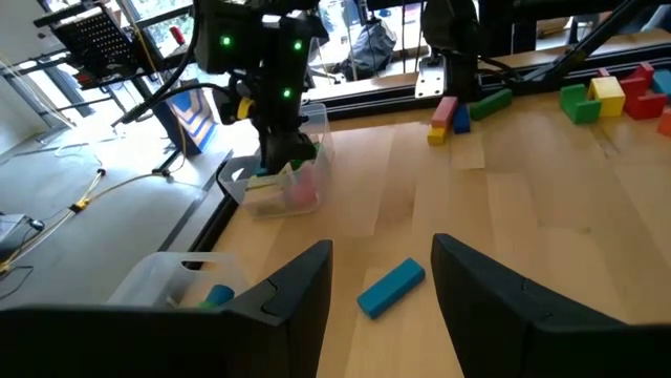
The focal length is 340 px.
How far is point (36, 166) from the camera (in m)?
3.623
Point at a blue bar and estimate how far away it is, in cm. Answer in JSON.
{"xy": [390, 289], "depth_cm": 35.1}
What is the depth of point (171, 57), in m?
2.038
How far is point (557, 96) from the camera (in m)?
0.546
